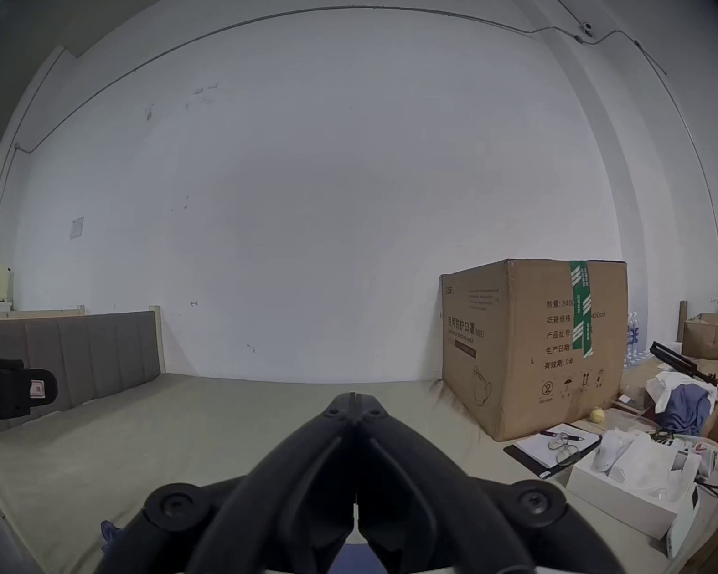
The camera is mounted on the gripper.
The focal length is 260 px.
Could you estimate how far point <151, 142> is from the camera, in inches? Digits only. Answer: 48.3
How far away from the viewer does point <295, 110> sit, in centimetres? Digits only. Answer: 123.3
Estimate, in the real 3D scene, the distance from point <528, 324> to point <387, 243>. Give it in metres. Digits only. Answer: 0.764
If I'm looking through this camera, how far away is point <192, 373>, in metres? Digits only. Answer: 1.179
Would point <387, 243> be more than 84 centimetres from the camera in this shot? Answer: yes
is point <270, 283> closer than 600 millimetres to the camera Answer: no
